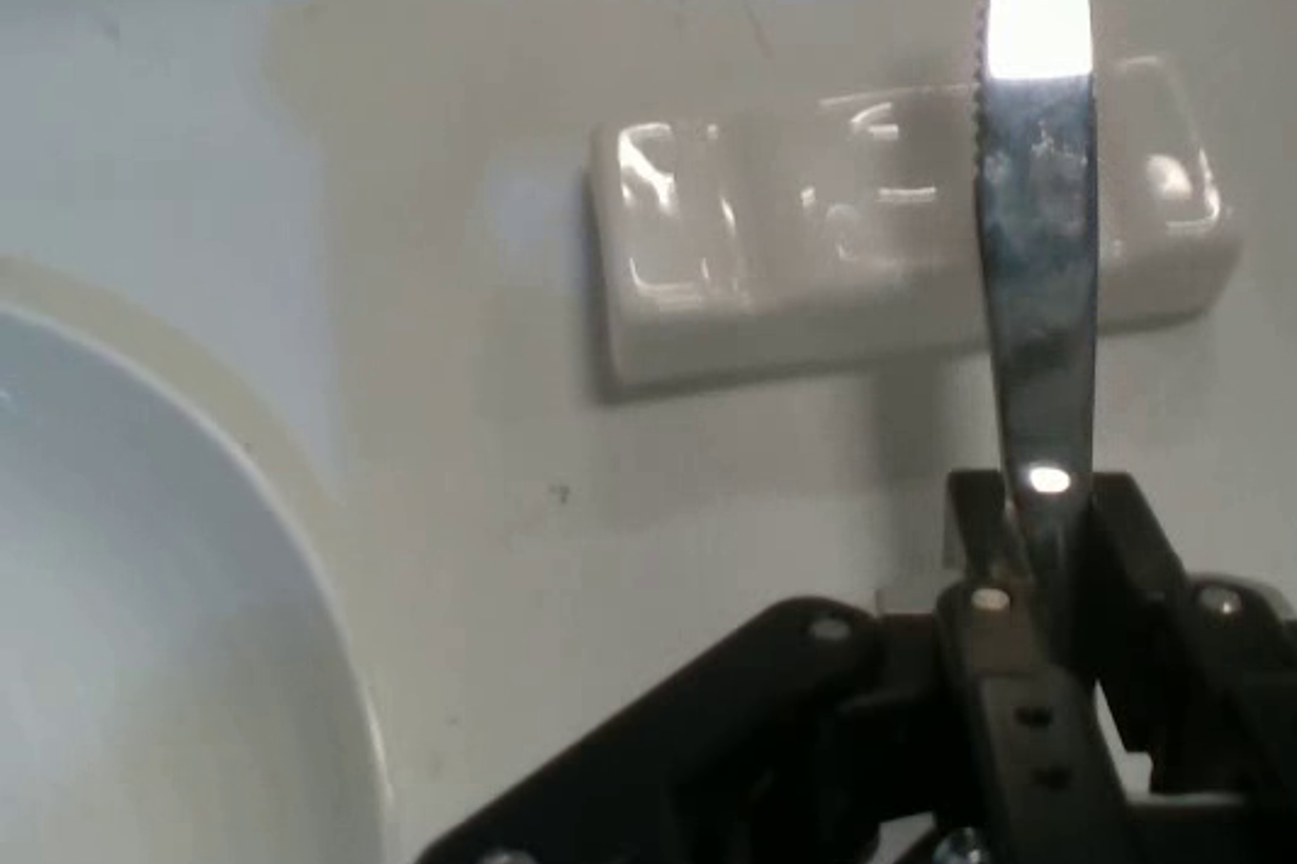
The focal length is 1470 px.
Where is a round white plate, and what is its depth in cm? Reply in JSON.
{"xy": [188, 753], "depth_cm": 19.7}
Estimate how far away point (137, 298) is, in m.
0.232
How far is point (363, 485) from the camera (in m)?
0.222
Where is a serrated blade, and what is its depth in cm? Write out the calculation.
Position in the image: (1032, 96)
Opposite edges: (977, 192), (1096, 192)
Size in pixels = 1096 − 977 = 119 px
True size ≈ 1.4 cm
Distance from the camera = focal length × true size ÷ size in pixels = 1470 × 1.4 ÷ 119 = 17.3 cm
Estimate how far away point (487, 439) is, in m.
0.226
